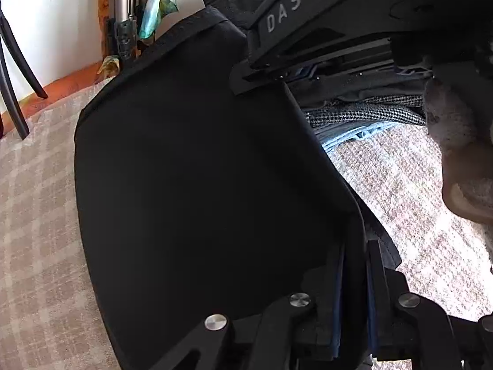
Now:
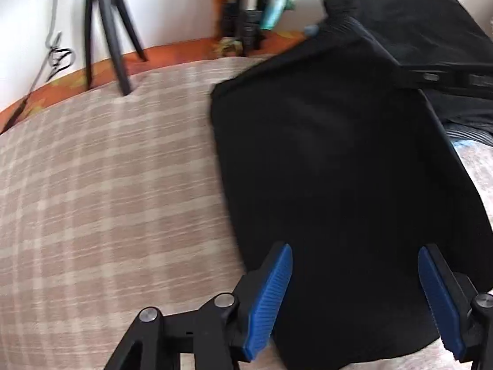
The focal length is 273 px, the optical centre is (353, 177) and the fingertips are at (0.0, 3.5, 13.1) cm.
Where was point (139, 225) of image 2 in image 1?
[30, 279]
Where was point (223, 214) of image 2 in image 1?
[88, 261]
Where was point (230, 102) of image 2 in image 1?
[88, 129]
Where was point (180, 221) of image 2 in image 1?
[57, 271]
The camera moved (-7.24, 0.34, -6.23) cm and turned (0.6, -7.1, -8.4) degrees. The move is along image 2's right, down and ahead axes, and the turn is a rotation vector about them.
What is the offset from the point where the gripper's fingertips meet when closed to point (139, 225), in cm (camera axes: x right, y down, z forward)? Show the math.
Same point in image 1: (30, 279)
Lens distortion: too large to triangulate
Estimated depth ≈ 16.7 cm
Right of the camera ≈ -17.2 cm
Down from the camera ≈ 3.9 cm
From the fingertips = (right, down, depth) - fingertips = (-17.2, 3.9, 16.7) - (0.0, 3.5, 13.1) = (-17.2, 0.4, 3.6) cm
Between the fingers? no
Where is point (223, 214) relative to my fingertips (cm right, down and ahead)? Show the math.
Same point in image 1: (88, 261)
Lens distortion: too large to triangulate
Estimated depth ≈ 19.9 cm
Right of the camera ≈ -10.3 cm
Down from the camera ≈ 3.0 cm
From the fingertips = (right, down, depth) - fingertips = (-10.3, 3.0, 19.9) - (0.0, 3.5, 13.1) = (-10.3, -0.5, 6.8) cm
Between the fingers? no
